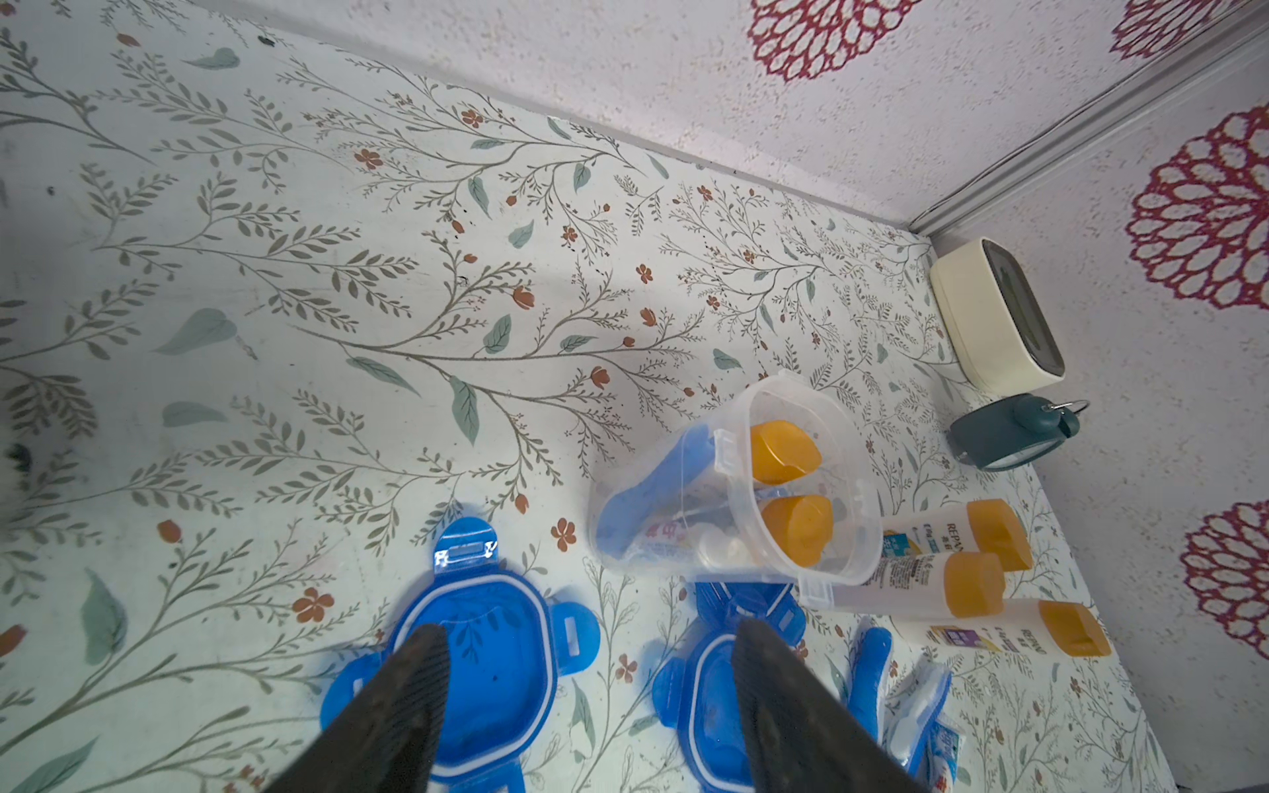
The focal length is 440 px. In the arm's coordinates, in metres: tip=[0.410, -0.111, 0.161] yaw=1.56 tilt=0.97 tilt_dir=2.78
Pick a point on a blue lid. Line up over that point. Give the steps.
Blue lid: pixel (517, 640)
Spot straight below the gripper: (466, 623)
Gap right in the picture ≈ 0.027 m
Gap up in the picture ≈ -0.009 m
Picture right, in the arm's axes = (cos(yaw), sin(yaw)) = (cos(1.56), sin(1.56)) = (0.011, 1.000)
Picture up, in the arm's axes = (-sin(yaw), cos(yaw)) = (-1.000, 0.011)
Move = gap right × picture right + gap up × picture up = 0.027 × (0.011, 1.000) + (-0.009) × (-1.000, 0.011) = (0.009, 0.027) m
New position = tip + move = (0.410, -0.111) + (0.009, 0.027) = (0.419, -0.084) m
Distance to move = √(0.009² + 0.027²) = 0.028 m
Lined up already (within 0.02 m)? 0.028 ≥ 0.02, so no
